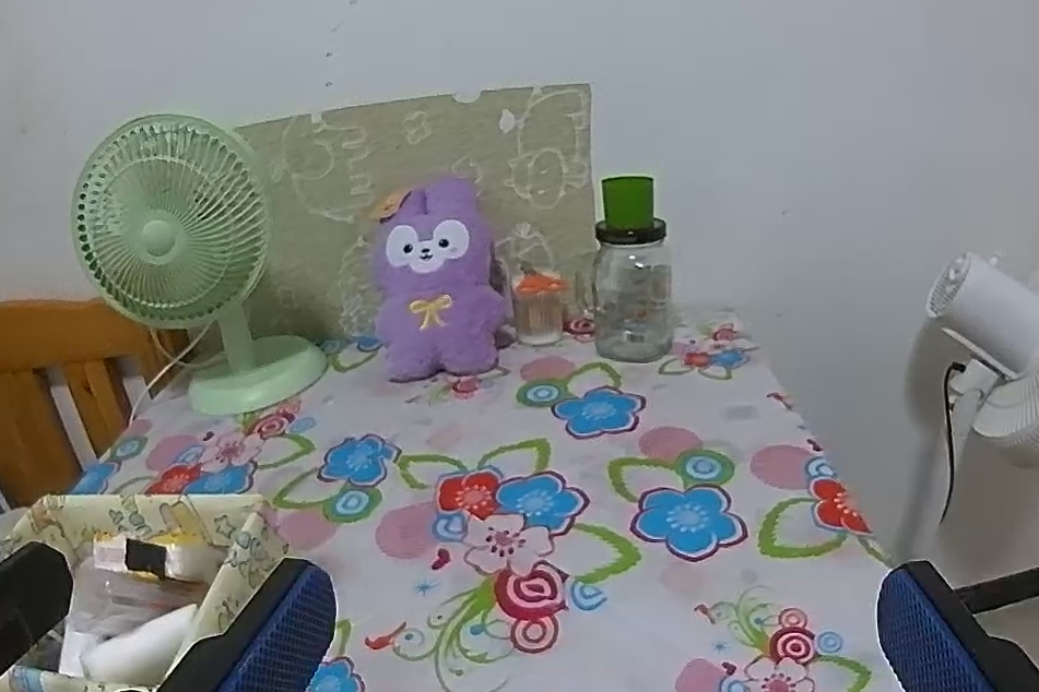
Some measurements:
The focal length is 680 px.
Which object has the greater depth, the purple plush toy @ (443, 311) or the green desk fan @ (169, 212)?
the purple plush toy
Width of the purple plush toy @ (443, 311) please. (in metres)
0.121 m
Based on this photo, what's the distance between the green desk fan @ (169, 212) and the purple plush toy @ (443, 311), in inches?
11.6 in
